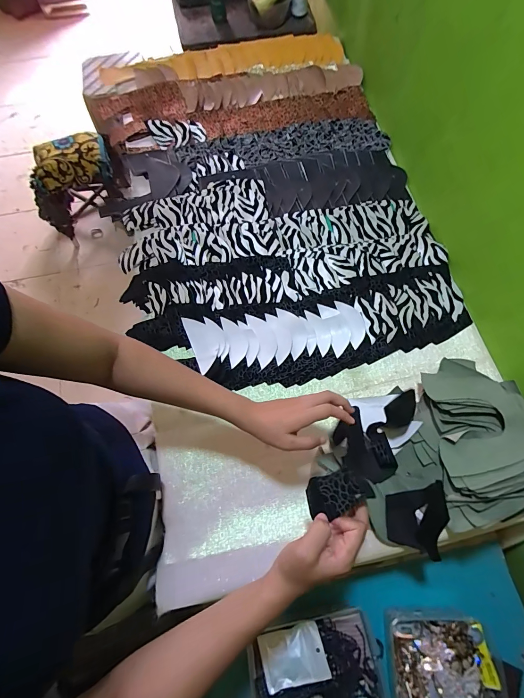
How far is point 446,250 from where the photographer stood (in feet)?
2.101

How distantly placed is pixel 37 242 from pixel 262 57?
1.414 meters

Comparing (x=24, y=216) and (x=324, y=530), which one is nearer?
(x=324, y=530)

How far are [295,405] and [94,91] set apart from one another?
5.769 feet

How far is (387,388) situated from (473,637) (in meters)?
0.403

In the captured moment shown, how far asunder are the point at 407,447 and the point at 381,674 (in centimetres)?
35.4

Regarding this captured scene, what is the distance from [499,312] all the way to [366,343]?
221 mm

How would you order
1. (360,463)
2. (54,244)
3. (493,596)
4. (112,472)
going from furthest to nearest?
1. (54,244)
2. (493,596)
3. (360,463)
4. (112,472)

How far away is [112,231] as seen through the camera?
1641 millimetres

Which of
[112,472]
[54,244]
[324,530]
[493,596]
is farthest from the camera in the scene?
[54,244]

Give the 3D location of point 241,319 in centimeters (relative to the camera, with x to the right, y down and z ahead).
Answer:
(-3.8, -5.7, 60.7)

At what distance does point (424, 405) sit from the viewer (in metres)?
0.524

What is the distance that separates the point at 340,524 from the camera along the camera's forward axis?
334 mm

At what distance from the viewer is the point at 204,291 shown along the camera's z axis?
2.055 ft

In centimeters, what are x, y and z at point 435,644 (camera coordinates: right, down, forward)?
(26.8, 45.6, 49.8)

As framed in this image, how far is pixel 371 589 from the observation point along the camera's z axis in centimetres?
57.4

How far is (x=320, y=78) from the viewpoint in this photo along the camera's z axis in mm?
821

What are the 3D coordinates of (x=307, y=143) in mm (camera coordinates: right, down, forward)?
(107, -485, 749)

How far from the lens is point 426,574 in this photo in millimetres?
573

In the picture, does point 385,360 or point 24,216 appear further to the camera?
point 24,216

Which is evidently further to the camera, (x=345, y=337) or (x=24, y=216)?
(x=24, y=216)

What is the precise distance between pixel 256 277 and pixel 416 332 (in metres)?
0.320

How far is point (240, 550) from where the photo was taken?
19.18 inches
